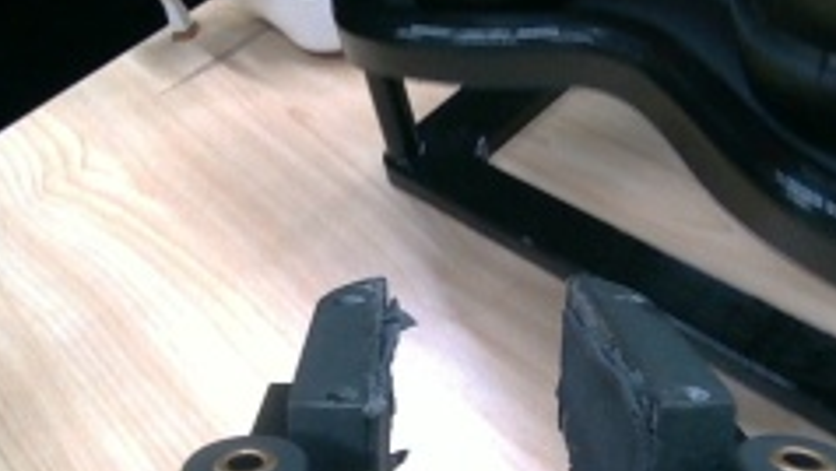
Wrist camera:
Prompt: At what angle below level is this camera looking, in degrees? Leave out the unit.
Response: 45

